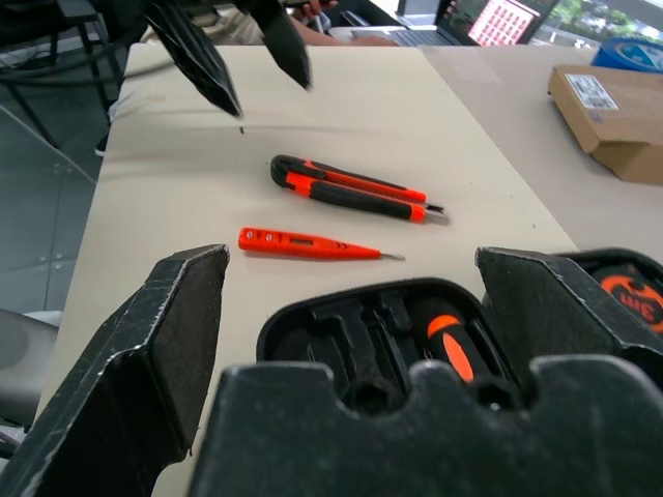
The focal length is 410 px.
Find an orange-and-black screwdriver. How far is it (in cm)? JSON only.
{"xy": [314, 180], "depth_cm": 34.1}
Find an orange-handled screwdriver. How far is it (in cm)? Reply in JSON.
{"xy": [254, 238], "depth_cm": 29.8}
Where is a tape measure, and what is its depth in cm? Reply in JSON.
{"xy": [623, 47], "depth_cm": 53.4}
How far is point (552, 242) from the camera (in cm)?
32.2
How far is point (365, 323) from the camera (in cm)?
25.4
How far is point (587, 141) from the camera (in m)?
0.383
